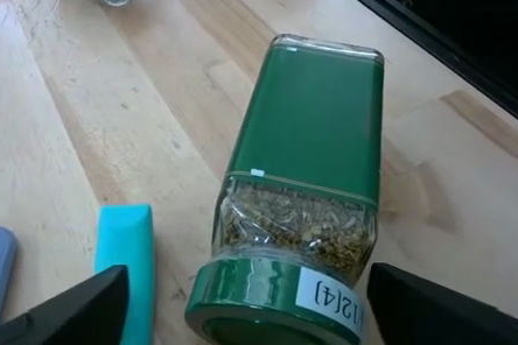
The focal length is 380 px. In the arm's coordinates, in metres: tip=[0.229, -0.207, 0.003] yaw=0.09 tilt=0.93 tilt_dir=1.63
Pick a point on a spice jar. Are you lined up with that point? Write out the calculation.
Spice jar: at (275, 307)
Going straight down, the gripper lands at: (250, 279)
Error right in the picture ≈ 0.002 m
Error up in the picture ≈ -0.016 m
Picture right, in the arm's axes = (cos(yaw), sin(yaw)) = (cos(0.09), sin(0.09)) = (0.996, 0.090)
Picture up, in the arm's axes = (-sin(yaw), cos(yaw)) = (-0.090, 0.996)
Move = error right × picture right + error up × picture up = 0.002 × (0.996, 0.090) + (-0.016) × (-0.090, 0.996) = (0.003, -0.016) m
Goal = tip + move = (0.229, -0.207) + (0.003, -0.016) = (0.232, -0.223) m
Length of the move = √(0.003² + (-0.016)²) = 0.016 m
Lined up (within 0.02 m)? 0.016 < 0.02, so yes
